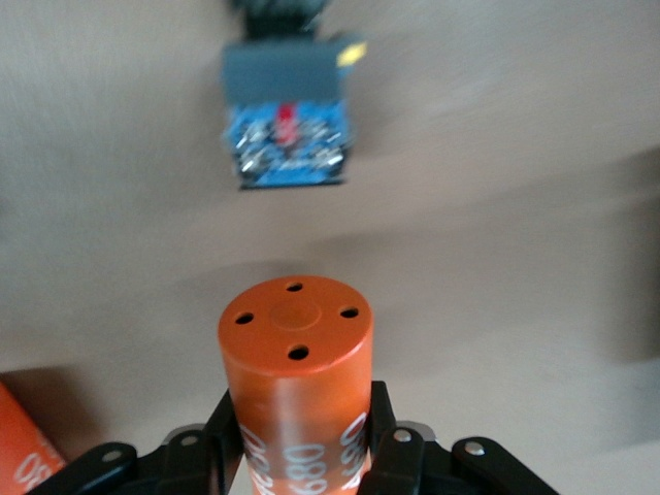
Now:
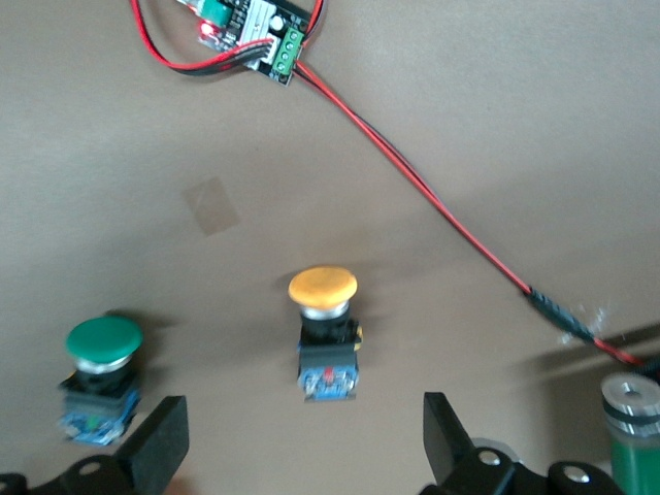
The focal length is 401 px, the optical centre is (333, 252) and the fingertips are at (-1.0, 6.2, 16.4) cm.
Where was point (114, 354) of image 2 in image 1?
out of view
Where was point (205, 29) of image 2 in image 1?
out of view
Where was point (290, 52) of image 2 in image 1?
out of view
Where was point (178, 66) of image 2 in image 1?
out of view
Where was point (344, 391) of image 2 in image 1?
[322, 174]
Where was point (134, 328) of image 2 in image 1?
out of view
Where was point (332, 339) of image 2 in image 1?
[294, 21]
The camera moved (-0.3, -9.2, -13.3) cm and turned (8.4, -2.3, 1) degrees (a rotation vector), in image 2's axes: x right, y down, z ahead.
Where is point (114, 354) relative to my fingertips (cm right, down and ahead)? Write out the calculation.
Same point in image 1: out of view, so can't triangulate
Depth by eye ≈ 22.8 cm
Right of the camera = (x - centre x) · depth / focal length = (114 - 333) · 22.8 / 401 = -12.5 cm
Down from the camera = (y - centre y) · depth / focal length = (354 - 252) · 22.8 / 401 = 5.8 cm
Offset = (right, down, depth) - fingertips = (-12.5, 5.8, 22.8) - (-1.0, 6.2, 16.4) = (-11.5, -0.4, 6.4) cm
Would closing now pinch that exact spot? no
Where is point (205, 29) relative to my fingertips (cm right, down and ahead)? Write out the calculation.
Same point in image 1: out of view, so can't triangulate
Depth by eye ≈ 19.4 cm
Right of the camera = (x - centre x) · depth / focal length = (205 - 333) · 19.4 / 401 = -6.2 cm
Down from the camera = (y - centre y) · depth / focal length = (29 - 252) · 19.4 / 401 = -10.8 cm
Offset = (right, down, depth) - fingertips = (-6.2, -10.8, 19.4) - (-1.0, 6.2, 16.4) = (-5.2, -17.0, 3.0) cm
Would closing now pinch that exact spot? no
